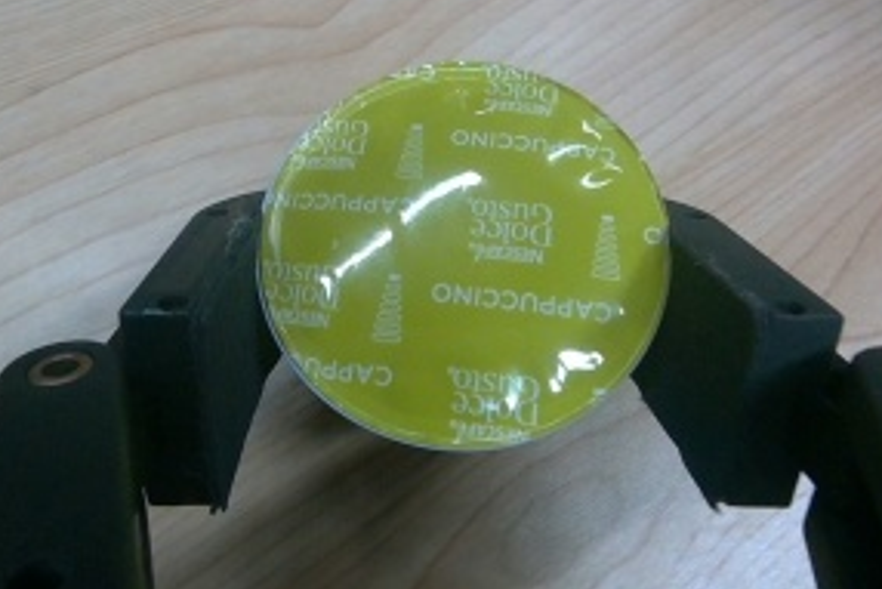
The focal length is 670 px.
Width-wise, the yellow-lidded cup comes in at 0.051 meters.
